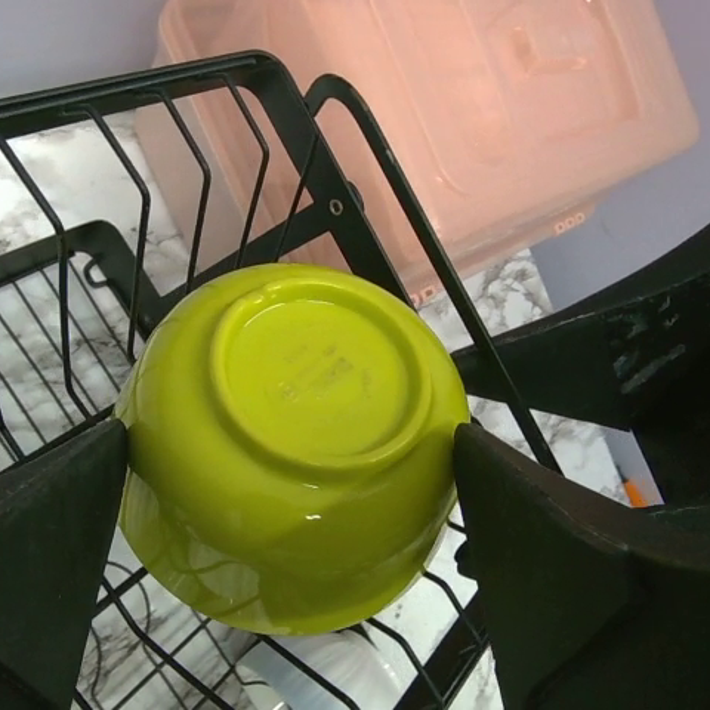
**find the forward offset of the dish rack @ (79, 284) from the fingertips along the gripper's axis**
~20.3 centimeters

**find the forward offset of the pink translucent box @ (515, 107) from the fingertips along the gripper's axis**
~24.9 centimeters

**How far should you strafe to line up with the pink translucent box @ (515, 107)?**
12.4 centimeters right

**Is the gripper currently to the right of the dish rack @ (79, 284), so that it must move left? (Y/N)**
Y

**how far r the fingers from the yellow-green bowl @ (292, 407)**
~1.7 centimeters

